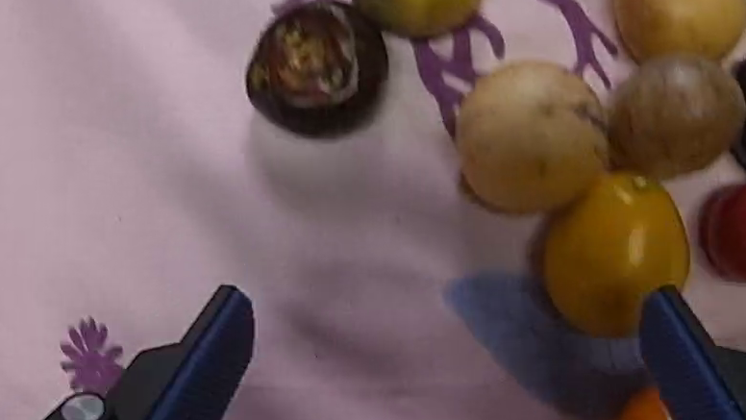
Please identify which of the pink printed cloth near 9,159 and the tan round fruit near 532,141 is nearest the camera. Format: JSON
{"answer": "tan round fruit"}

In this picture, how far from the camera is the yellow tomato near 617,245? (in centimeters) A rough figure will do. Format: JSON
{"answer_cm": 14}

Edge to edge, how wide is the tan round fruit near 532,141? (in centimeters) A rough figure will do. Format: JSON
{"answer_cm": 4}

